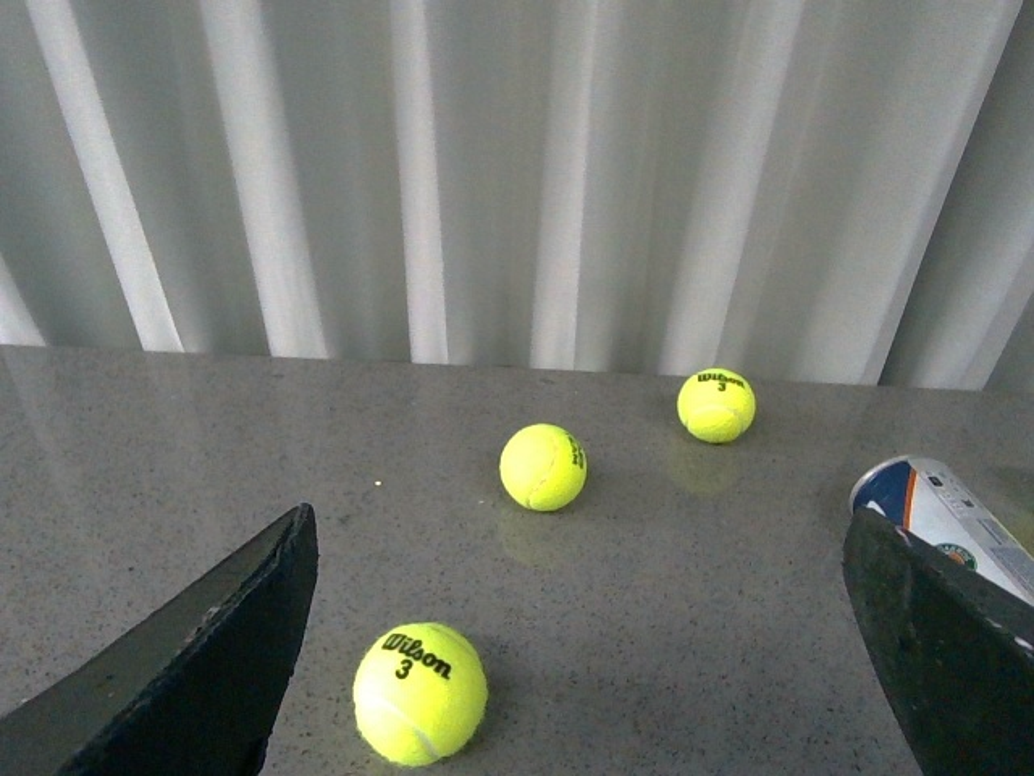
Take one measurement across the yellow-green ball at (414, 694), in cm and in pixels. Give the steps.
Physical span ≈ 6.7 cm
Endpoints: (354, 694), (487, 694)
Apparent span = 487 - 354 = 133 px
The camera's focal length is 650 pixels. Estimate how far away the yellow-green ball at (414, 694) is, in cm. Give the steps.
Distance from the camera = focal length * physical span / apparent span = 650 * 6.7 / 133 = 32.7 cm
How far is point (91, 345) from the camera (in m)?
0.733
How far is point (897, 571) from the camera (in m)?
0.087
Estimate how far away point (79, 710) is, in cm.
6.0
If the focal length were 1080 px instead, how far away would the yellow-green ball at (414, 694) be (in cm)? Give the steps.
Distance from the camera = focal length * physical span / apparent span = 1080 * 6.7 / 133 = 54.4 cm
